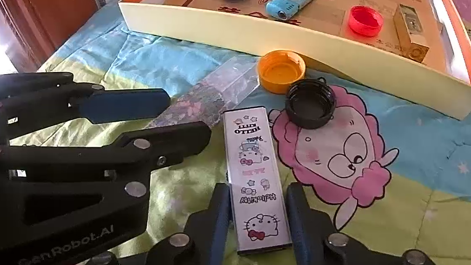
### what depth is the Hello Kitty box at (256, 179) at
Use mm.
Roughly 122 mm.

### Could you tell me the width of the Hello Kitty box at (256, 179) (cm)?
I'd say 2.5 cm.

